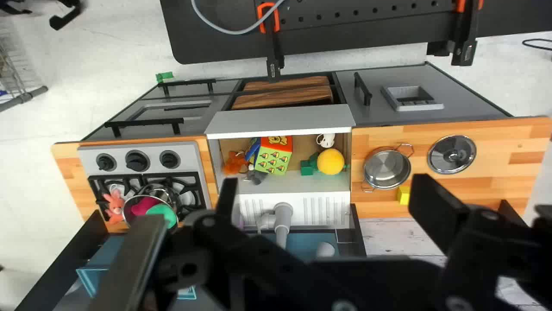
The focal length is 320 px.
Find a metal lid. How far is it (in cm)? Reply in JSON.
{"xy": [451, 156], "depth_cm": 72.2}
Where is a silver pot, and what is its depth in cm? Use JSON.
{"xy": [388, 167], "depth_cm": 73.4}
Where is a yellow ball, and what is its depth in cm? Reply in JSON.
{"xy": [330, 162], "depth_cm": 78.7}
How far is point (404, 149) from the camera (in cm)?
72.1
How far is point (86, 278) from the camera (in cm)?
79.0
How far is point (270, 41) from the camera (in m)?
0.46
